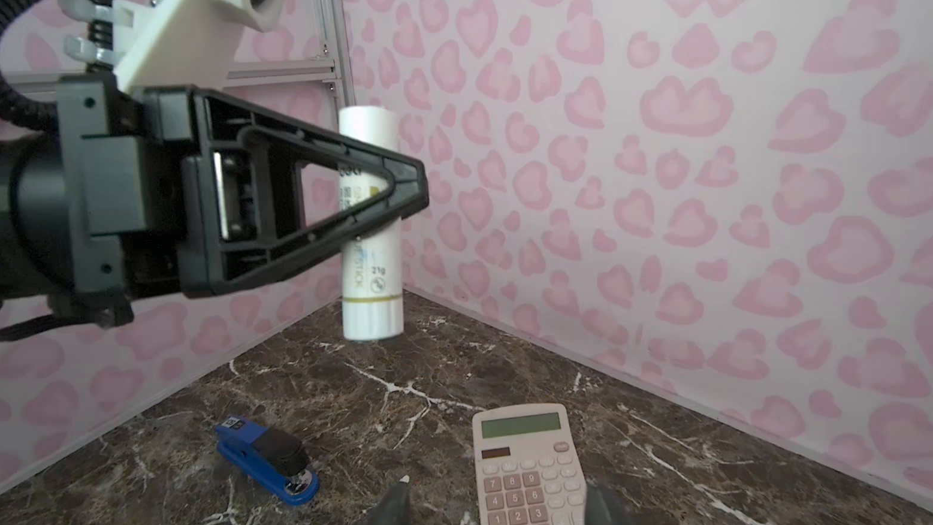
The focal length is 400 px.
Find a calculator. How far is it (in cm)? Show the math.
Pixel: (531, 479)
Edge pixels: (477, 486), (583, 476)
Size in pixels = sqrt((583 - 477)^2 + (486 - 476)^2) = 106 px
Actual size ≈ 11.8 cm
Depth = focal length * actual size / size in pixels = 400 * 11.8 / 106 = 44.5 cm
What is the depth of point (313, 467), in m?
0.481
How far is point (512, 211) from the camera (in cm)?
66.7
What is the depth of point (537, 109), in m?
0.589
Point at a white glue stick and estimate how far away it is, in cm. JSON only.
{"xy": [371, 255], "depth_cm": 16.3}
